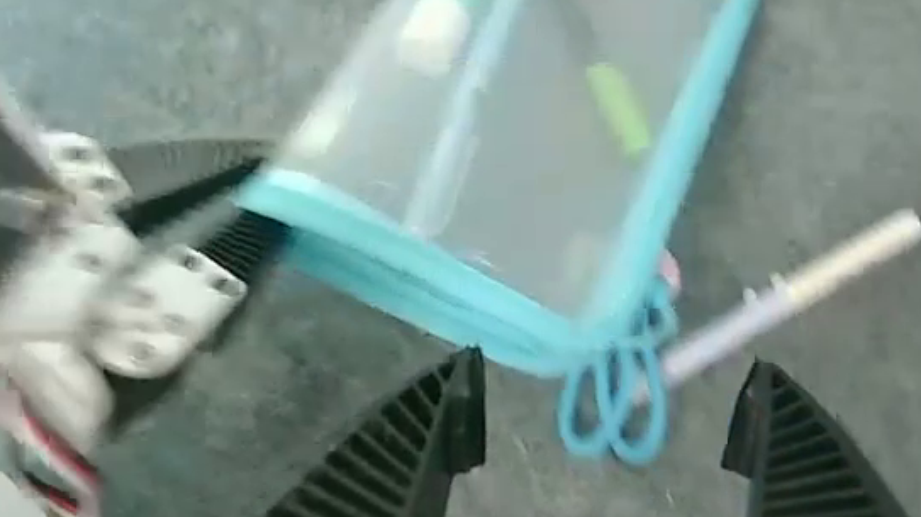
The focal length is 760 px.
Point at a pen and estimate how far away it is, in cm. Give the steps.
Position in the image: (809, 280)
Edge pixels: (661, 369), (919, 217)
Size in pixels = √((919 - 661)² + (369 - 217)²) = 299 px
True size ≈ 12.7 cm
Distance = focal length · true size / size in pixels = 760 · 12.7 / 299 = 32.3 cm
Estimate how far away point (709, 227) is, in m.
0.318
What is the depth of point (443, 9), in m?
0.318
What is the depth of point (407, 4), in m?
0.318
